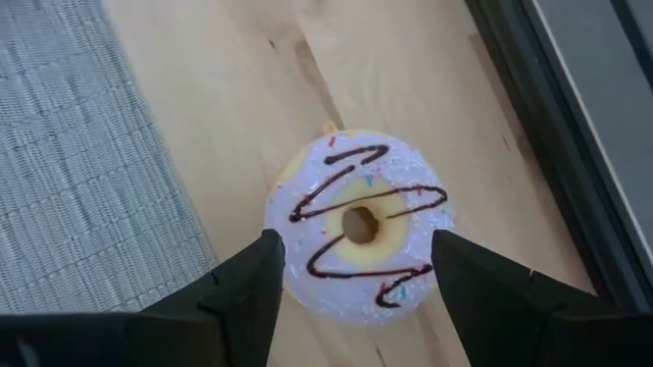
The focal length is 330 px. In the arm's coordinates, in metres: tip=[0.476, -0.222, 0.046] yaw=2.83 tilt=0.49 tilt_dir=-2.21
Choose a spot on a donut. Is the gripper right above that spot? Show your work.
Donut: at (359, 177)
Going straight down, the gripper lands at: (341, 237)
Error right in the image ≈ 0.008 m
Error up in the image ≈ 0.025 m
Image right, in the arm's axes = (cos(yaw), sin(yaw)) = (cos(2.83), sin(2.83)) = (-0.952, 0.307)
Image up, in the arm's axes = (-sin(yaw), cos(yaw)) = (-0.307, -0.952)
Move = error right * image right + error up * image up = 0.008 * (-0.952, 0.307) + 0.025 * (-0.307, -0.952) = (-0.015, -0.021) m
Goal = tip + move = (0.476, -0.222) + (-0.015, -0.021) = (0.461, -0.243) m
Length of the move = sqrt((-0.015)^2 + (-0.021)^2) = 0.026 m
Lined up (within 0.02 m)? 0.026 >= 0.02, so no
